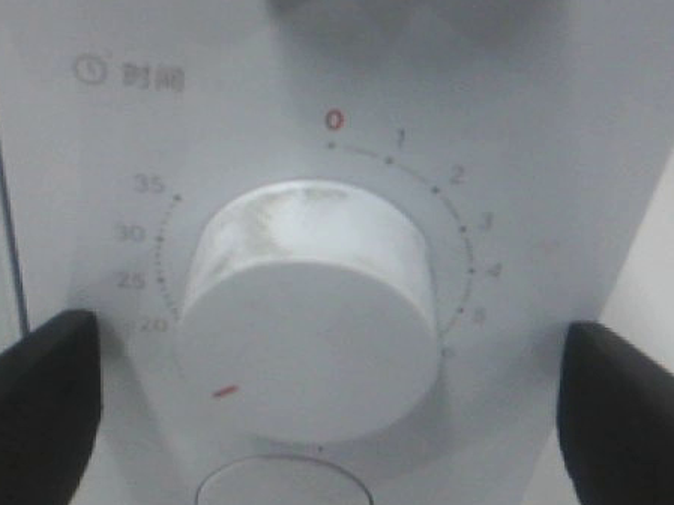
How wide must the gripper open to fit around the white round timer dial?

Approx. 34 mm

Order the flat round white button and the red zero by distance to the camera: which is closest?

The red zero

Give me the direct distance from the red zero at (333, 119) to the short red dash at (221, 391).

Approx. 41 mm

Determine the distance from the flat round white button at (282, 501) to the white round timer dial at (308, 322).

Approx. 65 mm

